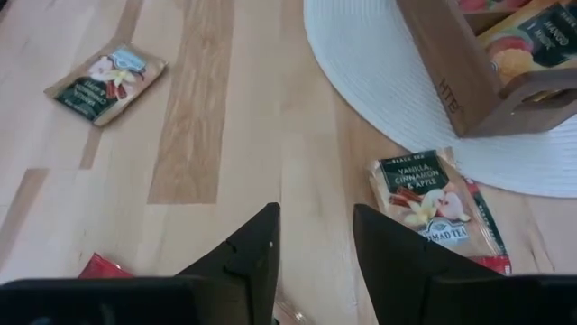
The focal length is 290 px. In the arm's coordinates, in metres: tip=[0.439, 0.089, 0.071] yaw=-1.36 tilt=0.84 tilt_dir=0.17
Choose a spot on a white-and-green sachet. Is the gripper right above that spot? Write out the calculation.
White-and-green sachet: at (424, 199)
Where the gripper would land: (299, 255)
Error right in the picture ≈ 0.081 m
Error up in the picture ≈ 0.034 m
Picture right, in the arm's axes = (cos(yaw), sin(yaw)) = (cos(-1.36), sin(-1.36)) = (0.209, -0.978)
Picture up, in the arm's axes = (-sin(yaw), cos(yaw)) = (0.978, 0.209)
Move = error right · picture right + error up · picture up = 0.081 · (0.209, -0.978) + 0.034 · (0.978, 0.209) = (0.050, -0.072) m
New position = tip + move = (0.439, 0.089) + (0.050, -0.072) = (0.489, 0.017) m
Distance to move = √(0.050² + (-0.072)²) = 0.088 m
Lined up (within 0.02 m)? 0.088 ≥ 0.02, so no
